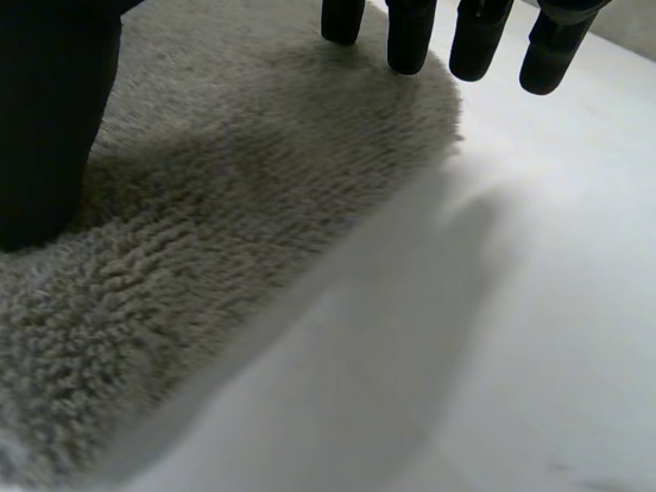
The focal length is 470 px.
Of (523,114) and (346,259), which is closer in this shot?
(346,259)

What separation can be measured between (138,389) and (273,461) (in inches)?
1.44

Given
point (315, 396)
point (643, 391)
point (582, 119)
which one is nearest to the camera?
point (315, 396)

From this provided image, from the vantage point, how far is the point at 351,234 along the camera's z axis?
0.556ft

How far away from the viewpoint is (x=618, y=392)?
148mm

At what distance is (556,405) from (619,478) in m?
0.022

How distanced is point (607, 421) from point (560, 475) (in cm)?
2.8

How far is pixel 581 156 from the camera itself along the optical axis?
26.9cm

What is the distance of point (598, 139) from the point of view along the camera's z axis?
0.293 meters

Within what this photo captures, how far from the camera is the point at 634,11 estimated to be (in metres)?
0.494

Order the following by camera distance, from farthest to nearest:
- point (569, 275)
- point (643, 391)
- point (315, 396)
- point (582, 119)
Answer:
point (582, 119) → point (569, 275) → point (643, 391) → point (315, 396)

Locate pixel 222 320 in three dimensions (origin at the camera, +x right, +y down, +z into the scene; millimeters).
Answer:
(-29, 21, 131)

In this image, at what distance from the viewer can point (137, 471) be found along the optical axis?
0.101 m

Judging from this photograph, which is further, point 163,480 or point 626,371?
point 626,371

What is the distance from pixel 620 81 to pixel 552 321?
1.138ft

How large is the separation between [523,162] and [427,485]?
184 mm

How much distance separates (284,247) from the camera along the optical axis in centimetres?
15.6

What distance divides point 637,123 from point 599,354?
0.835 ft

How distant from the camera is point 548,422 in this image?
0.440 feet

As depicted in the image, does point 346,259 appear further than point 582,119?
No

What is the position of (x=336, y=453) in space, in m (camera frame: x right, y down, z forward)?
(0.002, 0.050, 0.114)

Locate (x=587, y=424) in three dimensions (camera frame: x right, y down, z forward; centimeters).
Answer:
(7.5, 5.2, 13.6)

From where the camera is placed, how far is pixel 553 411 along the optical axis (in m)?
0.137
